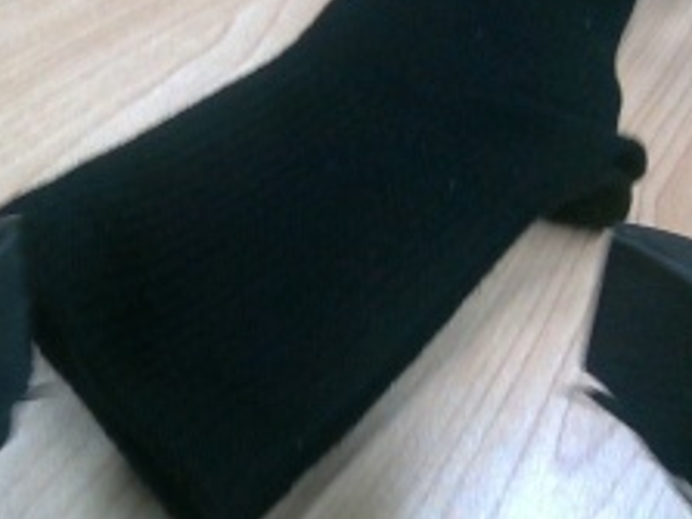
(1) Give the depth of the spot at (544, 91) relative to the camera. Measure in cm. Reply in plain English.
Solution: Roughly 18.3cm from the viewpoint.
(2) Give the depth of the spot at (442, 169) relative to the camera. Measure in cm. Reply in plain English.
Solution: Roughly 15.9cm from the viewpoint.
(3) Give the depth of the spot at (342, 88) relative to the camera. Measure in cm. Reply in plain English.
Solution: Roughly 16.9cm from the viewpoint.
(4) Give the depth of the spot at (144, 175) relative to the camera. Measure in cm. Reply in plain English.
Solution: Roughly 13.8cm from the viewpoint.
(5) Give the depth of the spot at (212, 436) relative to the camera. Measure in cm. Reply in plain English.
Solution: Roughly 11.6cm from the viewpoint.
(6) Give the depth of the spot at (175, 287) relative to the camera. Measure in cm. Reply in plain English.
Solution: Roughly 12.8cm from the viewpoint.
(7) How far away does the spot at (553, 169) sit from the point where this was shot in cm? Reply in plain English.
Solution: Maybe 16.0cm.
